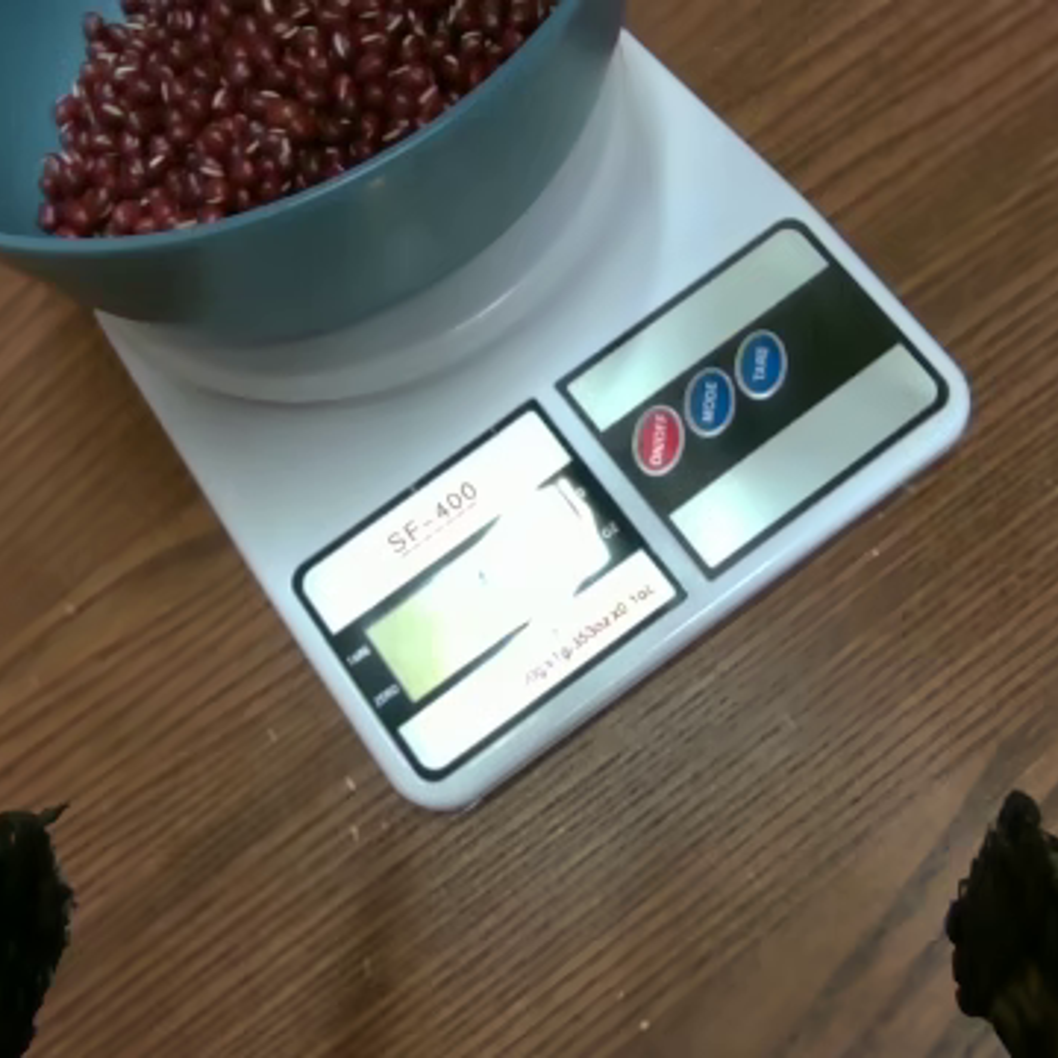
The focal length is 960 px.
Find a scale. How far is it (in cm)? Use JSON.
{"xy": [521, 471], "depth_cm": 21.1}
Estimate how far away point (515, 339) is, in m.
0.218
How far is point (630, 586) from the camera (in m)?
0.203
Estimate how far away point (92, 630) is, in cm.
23.7
